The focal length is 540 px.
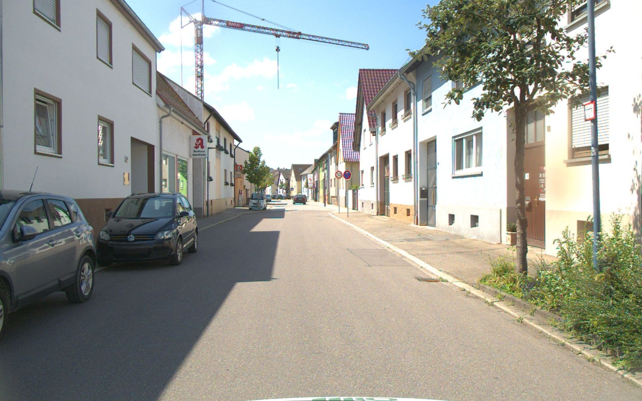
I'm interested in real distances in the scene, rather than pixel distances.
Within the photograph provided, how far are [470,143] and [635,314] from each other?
14.1 meters

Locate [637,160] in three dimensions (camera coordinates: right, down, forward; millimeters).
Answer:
(5349, -605, 9288)

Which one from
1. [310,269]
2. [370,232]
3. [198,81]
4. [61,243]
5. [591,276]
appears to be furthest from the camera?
[198,81]

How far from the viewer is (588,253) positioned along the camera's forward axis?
249 inches

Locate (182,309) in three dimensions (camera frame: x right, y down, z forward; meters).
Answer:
(-1.97, 1.46, 7.38)

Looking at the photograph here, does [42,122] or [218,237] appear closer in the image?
[42,122]

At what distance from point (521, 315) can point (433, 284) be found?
275 cm

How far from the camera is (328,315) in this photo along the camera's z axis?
6867 millimetres

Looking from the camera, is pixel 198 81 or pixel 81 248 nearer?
pixel 81 248

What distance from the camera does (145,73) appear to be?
71.2 ft

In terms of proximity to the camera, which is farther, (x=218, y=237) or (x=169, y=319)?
(x=218, y=237)

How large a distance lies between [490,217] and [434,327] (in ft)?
33.2

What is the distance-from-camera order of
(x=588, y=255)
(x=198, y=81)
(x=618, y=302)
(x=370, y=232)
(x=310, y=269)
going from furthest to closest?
(x=198, y=81), (x=370, y=232), (x=310, y=269), (x=588, y=255), (x=618, y=302)

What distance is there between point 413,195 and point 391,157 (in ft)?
19.1

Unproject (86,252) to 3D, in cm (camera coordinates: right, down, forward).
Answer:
(-375, 83, 845)

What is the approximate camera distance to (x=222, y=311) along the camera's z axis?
711 centimetres

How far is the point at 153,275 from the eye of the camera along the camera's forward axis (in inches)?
419

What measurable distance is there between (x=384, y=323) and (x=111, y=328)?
10.7ft

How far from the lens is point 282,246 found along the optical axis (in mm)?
15800

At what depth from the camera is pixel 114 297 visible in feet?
27.5

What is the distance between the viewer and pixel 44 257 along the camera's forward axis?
6.62 m

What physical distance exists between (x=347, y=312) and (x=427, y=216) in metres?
17.6

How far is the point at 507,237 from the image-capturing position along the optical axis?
14.7 meters
